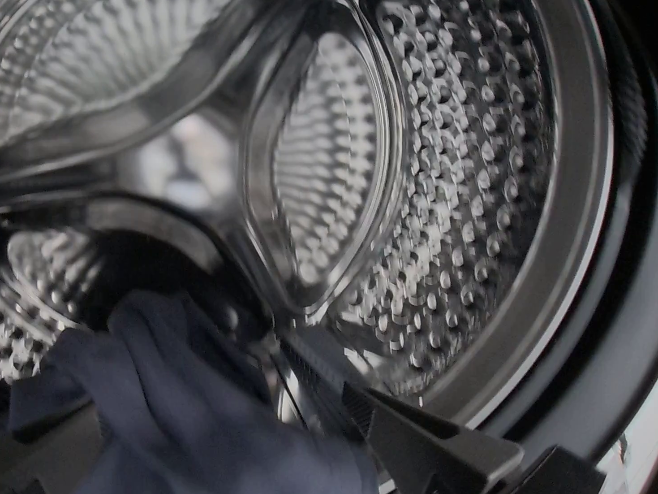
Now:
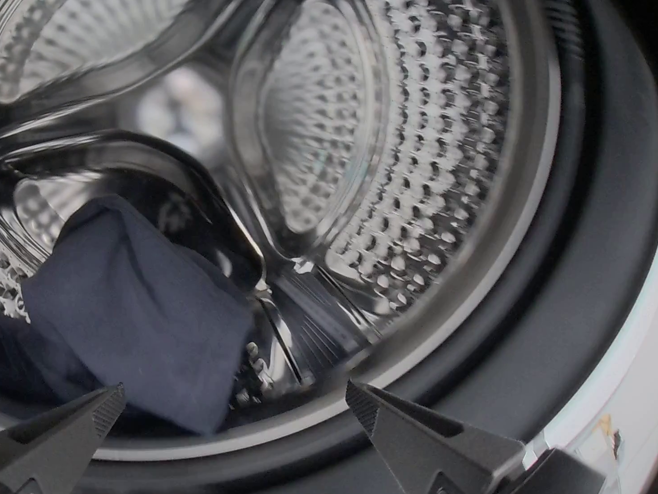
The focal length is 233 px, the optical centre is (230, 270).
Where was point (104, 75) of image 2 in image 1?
[104, 121]
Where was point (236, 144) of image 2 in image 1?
[247, 196]
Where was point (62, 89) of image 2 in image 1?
[59, 135]
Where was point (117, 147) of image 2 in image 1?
[118, 205]
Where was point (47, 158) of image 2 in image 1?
[43, 212]
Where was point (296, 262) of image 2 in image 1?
[306, 313]
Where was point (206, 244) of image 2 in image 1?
[213, 298]
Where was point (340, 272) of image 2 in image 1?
[352, 324]
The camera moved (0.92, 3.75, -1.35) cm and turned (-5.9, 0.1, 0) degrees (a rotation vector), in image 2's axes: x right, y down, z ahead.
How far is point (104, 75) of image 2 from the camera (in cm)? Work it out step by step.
In image 1: (104, 121)
Lens distortion: too large to triangulate
Depth by eye ≈ 14.4 cm
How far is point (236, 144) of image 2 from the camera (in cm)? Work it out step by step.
In image 1: (247, 196)
Lens distortion: too large to triangulate
Depth by eye ≈ 20.4 cm
